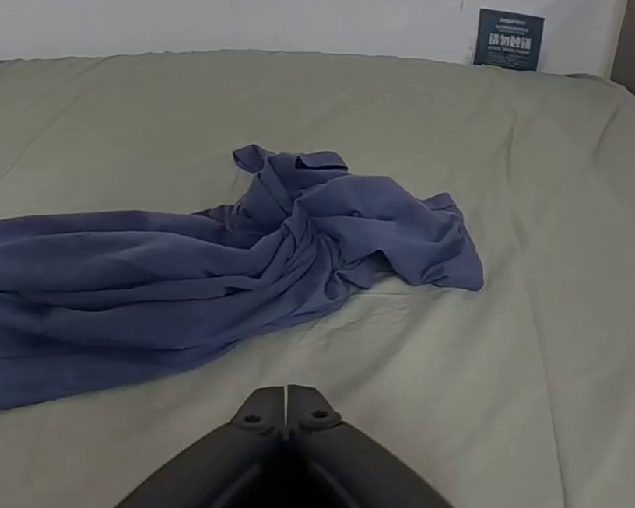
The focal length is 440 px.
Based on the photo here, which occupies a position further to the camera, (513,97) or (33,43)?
(33,43)

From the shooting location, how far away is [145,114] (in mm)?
616

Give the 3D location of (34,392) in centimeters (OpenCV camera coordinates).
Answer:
(-19.4, 10.3, 25.9)

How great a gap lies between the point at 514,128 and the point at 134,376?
1.921 feet

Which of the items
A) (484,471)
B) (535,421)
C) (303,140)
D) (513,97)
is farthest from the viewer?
(513,97)

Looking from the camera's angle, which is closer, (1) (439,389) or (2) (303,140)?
(1) (439,389)

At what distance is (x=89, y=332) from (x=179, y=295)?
71 millimetres

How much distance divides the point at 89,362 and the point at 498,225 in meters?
0.387

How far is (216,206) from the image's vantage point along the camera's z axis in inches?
17.19

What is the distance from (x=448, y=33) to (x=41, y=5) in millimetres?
1085

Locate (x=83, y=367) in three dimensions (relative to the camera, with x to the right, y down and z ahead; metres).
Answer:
(-0.162, 0.084, 0.276)

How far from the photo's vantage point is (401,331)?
331 millimetres

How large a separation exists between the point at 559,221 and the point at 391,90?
1.304 ft

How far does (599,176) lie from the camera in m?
0.498

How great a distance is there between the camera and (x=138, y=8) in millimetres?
929

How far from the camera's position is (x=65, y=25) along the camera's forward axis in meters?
0.948

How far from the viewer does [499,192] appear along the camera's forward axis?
470 mm

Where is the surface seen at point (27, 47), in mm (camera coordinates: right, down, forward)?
(-829, -576, 985)

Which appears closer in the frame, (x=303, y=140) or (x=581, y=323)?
(x=581, y=323)

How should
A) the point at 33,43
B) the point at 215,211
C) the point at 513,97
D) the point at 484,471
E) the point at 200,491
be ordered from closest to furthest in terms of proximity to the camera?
the point at 200,491
the point at 484,471
the point at 215,211
the point at 513,97
the point at 33,43

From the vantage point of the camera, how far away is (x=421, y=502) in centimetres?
6.9

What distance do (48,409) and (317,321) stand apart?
207 millimetres

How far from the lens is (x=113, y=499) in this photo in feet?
0.724
